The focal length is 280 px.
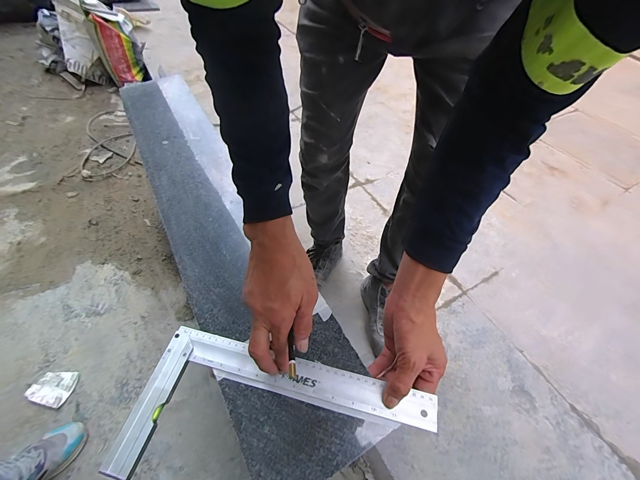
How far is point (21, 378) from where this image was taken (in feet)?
2.895

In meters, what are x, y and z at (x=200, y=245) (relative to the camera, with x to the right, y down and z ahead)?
(-0.208, 0.010, 0.492)

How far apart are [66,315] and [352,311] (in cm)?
101.0

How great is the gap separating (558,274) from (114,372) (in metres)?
1.609

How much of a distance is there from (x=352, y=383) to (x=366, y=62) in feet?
1.663

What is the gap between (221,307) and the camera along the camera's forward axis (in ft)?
1.396

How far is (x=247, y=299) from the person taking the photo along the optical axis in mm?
328

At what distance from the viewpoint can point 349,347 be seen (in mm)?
390

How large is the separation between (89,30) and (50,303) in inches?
72.27

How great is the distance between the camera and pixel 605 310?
43.00 inches

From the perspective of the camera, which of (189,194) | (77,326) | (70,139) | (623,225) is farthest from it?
(70,139)

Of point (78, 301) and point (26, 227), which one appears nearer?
point (78, 301)

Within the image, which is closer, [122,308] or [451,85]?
[451,85]

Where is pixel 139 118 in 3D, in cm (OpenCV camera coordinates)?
(-46.3, -31.2, 72.8)

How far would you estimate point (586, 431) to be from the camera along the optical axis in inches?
29.74

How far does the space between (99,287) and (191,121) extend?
2.623 ft

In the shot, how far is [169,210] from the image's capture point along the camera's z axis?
543 millimetres

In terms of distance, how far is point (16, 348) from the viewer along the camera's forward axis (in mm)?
938

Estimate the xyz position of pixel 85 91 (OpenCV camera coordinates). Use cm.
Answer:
(-163.4, -103.3, 197.5)

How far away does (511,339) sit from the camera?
2.932 feet

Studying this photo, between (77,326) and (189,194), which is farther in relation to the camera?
(77,326)

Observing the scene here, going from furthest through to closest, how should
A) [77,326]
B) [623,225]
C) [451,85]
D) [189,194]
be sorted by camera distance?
[623,225] > [77,326] > [189,194] > [451,85]

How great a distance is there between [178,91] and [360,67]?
56.5 centimetres
